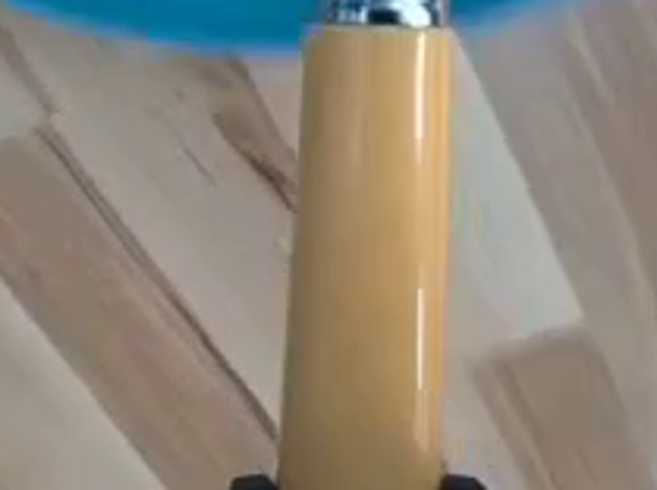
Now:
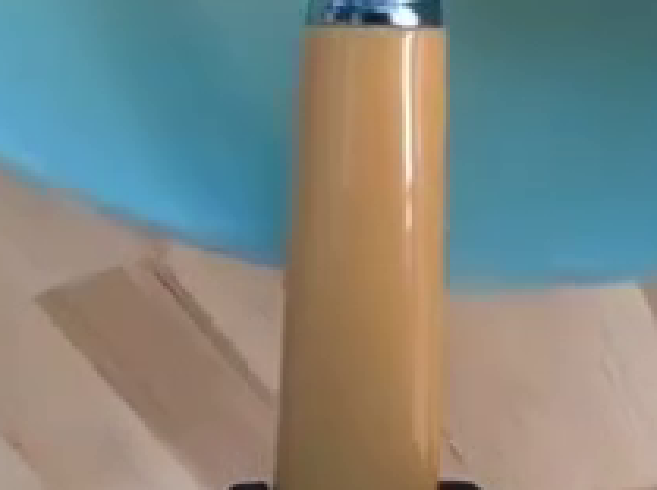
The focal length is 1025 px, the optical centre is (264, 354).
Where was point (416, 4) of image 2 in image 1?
moved
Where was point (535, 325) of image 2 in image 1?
hidden
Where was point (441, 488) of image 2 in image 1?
on the gripper
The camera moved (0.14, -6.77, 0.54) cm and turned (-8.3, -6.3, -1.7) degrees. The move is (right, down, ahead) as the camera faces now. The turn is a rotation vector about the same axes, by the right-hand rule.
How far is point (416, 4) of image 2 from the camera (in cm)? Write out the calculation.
Same point in image 1: it moved, so can't triangulate
Estimated depth ≈ 9.4 cm
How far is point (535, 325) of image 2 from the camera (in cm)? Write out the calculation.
Same point in image 1: hidden, so can't triangulate
Estimated depth ≈ 21.0 cm
